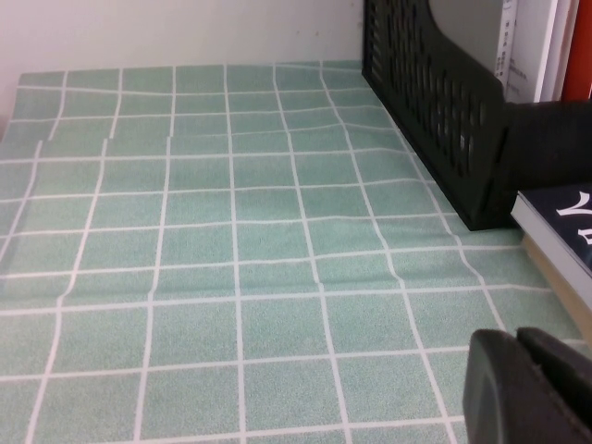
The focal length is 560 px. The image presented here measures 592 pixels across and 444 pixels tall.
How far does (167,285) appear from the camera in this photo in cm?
34.0

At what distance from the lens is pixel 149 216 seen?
1.292 ft

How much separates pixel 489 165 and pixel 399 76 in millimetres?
164

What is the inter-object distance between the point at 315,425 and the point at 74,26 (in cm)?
44.2

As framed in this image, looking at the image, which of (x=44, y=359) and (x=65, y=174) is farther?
(x=65, y=174)

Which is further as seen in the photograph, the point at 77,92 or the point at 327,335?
the point at 77,92

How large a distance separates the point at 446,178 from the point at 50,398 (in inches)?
11.62

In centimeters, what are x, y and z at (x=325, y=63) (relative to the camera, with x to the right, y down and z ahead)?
(2.9, -17.1, 59.1)

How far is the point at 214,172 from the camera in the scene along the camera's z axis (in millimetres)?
438

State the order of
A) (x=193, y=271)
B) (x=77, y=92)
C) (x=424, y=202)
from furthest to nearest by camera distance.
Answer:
(x=77, y=92) > (x=424, y=202) > (x=193, y=271)

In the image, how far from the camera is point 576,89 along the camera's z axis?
347mm

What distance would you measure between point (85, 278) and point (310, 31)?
0.35 metres

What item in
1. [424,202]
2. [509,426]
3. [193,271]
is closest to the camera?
[509,426]

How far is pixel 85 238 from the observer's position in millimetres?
375

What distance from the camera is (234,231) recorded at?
38.2cm

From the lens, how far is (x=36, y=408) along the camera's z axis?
0.896 ft

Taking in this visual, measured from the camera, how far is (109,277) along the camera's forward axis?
1.135 ft

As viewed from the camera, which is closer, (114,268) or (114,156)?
(114,268)

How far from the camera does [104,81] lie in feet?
1.78

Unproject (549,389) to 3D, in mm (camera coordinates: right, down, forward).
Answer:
(39, 26, 89)

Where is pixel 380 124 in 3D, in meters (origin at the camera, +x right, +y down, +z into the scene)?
(0.075, -0.091, 0.503)

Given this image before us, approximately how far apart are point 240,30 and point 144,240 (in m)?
0.28

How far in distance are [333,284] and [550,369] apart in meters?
0.25
